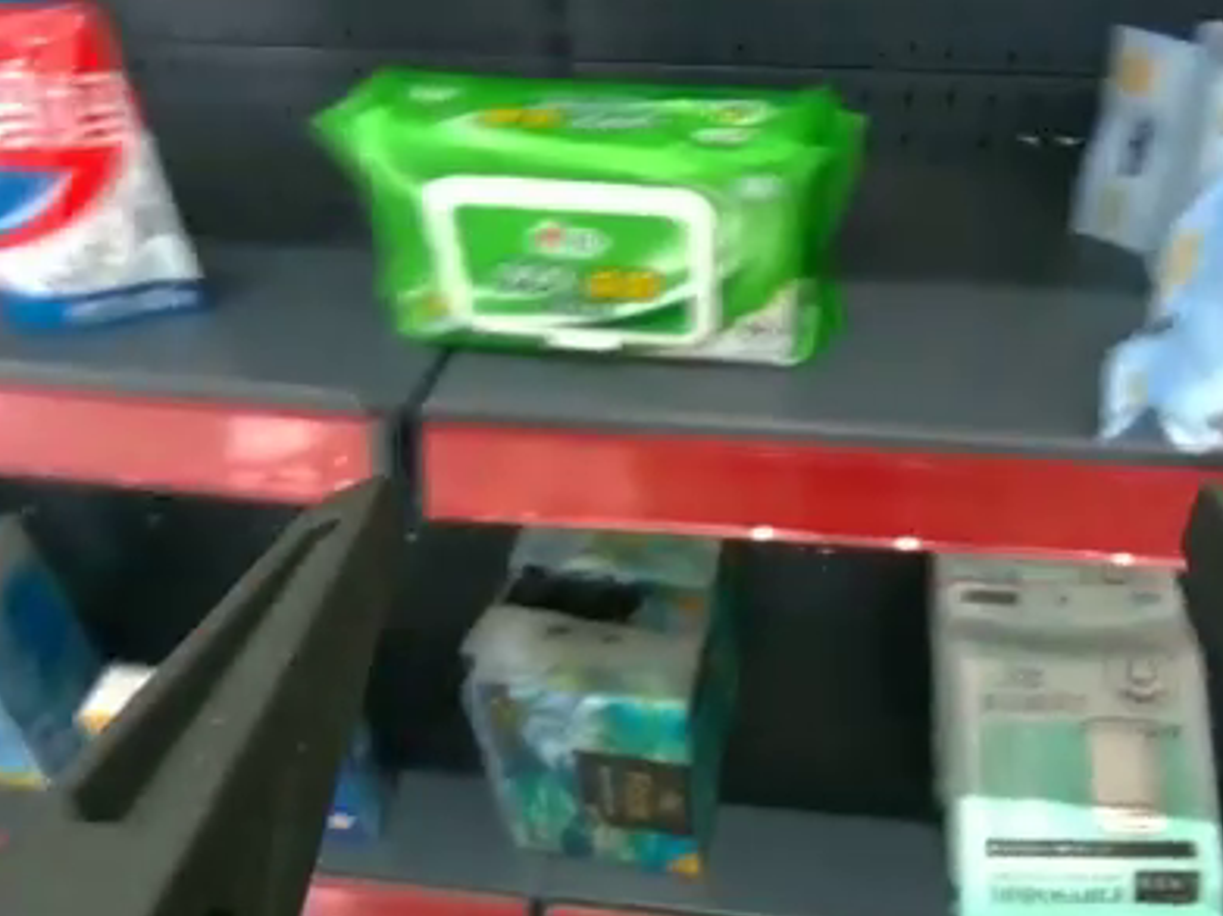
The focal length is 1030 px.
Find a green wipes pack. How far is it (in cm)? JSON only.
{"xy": [608, 214], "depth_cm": 39.2}
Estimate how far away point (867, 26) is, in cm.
57.5
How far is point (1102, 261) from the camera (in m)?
0.517
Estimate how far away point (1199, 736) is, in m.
0.679
